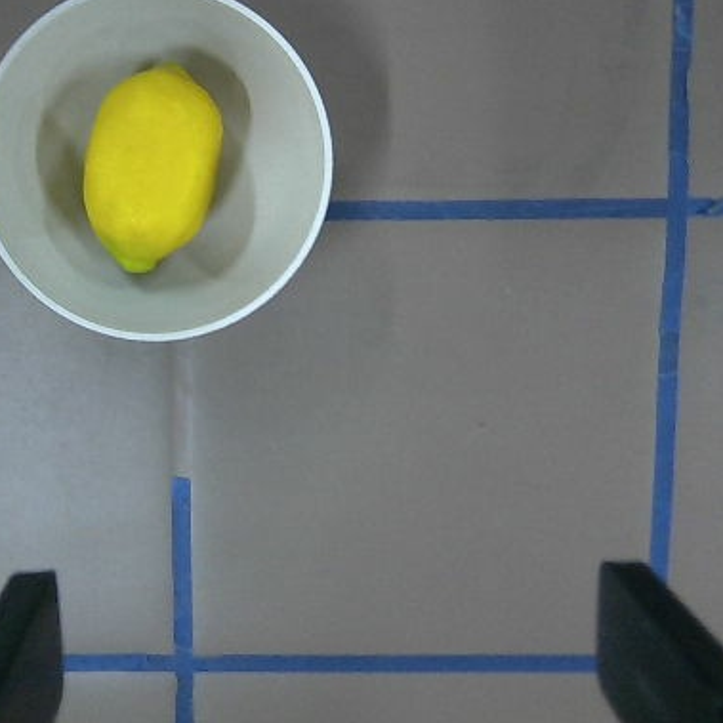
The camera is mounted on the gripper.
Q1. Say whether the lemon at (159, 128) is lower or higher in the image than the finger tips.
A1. The lemon at (159, 128) is higher in the image.

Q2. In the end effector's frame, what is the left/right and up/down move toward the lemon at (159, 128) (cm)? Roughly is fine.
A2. To center the lemon at (159, 128) on the tool axis, the gripper moves 6 cm left and 9 cm up.

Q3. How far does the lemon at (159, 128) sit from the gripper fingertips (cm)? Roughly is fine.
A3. Distance from the claw tips to the lemon at (159, 128) is estimated at 26 cm.

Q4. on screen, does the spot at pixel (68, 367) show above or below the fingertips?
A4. The spot at pixel (68, 367) appears above the fingertips in the photo.

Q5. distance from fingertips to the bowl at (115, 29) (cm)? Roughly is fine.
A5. The gap from the gripper tips to the bowl at (115, 29) is around 29 cm.

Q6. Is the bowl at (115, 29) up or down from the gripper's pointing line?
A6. To aim directly at the bowl at (115, 29), the end effector must shift, in its own frame, up.

